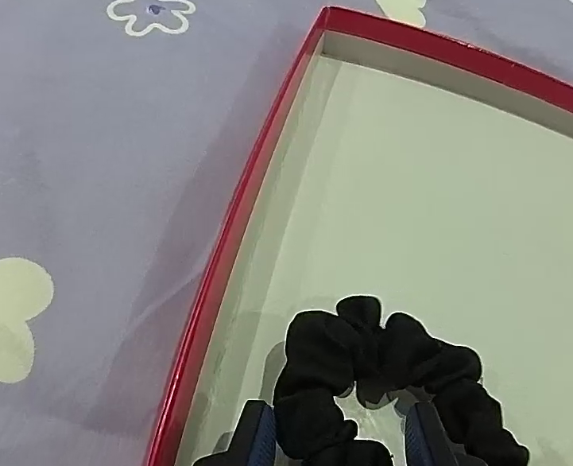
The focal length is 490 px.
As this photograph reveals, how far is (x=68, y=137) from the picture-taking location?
17.1 centimetres

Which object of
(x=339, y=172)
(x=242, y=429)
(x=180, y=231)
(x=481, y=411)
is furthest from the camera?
(x=339, y=172)

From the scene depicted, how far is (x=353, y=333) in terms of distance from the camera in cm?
13.9

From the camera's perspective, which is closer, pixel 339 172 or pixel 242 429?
pixel 242 429

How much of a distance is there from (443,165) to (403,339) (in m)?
0.10

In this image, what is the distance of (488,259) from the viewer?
0.18 m

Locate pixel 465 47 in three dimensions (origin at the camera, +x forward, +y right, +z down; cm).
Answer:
(22.1, 8.6, -9.5)

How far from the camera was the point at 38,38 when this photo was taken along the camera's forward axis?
0.19 metres

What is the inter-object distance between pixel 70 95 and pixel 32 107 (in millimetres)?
16

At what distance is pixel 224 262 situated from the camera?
0.460ft

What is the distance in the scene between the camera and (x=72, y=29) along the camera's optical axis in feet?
0.66

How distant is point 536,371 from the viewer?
156 mm

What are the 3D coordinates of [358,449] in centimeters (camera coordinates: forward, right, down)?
(11.7, 1.8, 5.5)

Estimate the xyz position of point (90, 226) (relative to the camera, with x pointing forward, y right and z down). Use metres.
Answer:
(0.155, -0.065, -0.004)

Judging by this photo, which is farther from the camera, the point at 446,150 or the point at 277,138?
the point at 446,150

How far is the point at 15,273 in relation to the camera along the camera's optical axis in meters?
0.14

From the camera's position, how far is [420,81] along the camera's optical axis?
9.30 inches

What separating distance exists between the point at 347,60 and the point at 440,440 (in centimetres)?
19.4

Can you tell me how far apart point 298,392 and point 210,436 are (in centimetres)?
2.9

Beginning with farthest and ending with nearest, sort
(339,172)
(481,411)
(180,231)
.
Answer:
1. (339,172)
2. (180,231)
3. (481,411)

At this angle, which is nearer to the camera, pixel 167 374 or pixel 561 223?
pixel 167 374

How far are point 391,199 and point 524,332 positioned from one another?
2.88 inches

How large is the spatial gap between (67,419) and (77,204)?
71 millimetres
